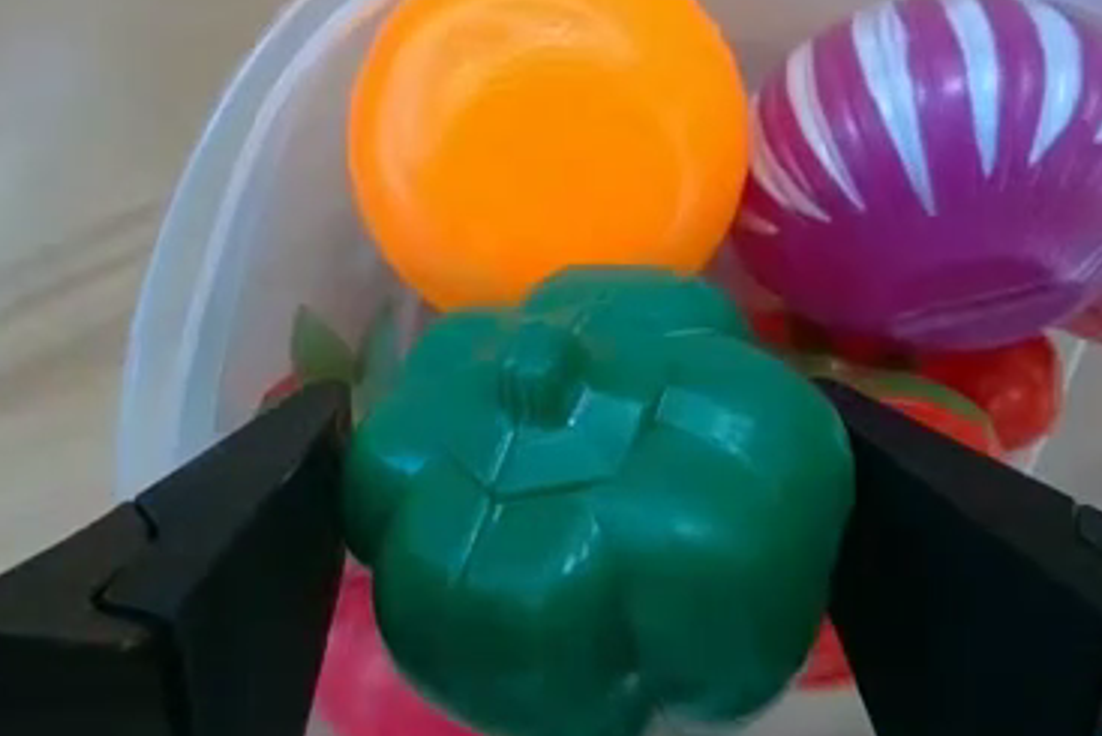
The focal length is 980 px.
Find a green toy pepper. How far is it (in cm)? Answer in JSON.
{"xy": [599, 482], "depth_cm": 7.9}
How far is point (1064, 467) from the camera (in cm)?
18.6
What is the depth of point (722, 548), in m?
0.076
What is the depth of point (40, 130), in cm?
14.9
